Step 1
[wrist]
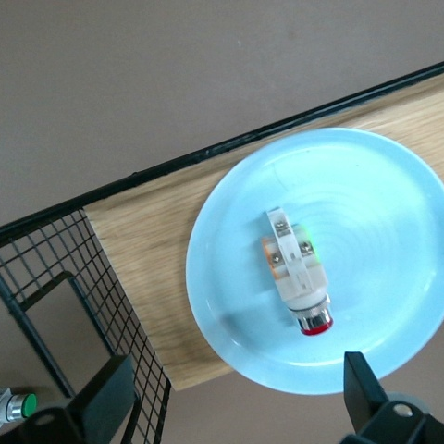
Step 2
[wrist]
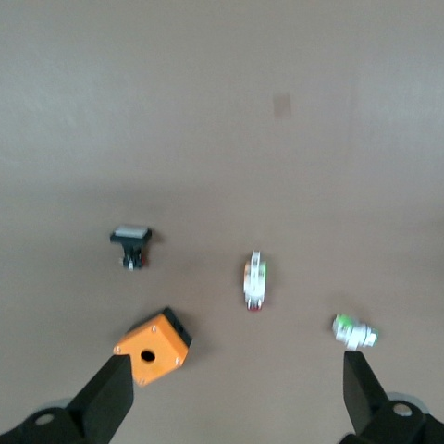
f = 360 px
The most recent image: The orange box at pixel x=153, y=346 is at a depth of 50.3cm.
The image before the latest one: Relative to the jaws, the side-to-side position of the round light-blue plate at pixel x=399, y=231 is 10.7cm right.
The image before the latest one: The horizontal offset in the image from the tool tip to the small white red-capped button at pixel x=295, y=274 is 3.0cm right.
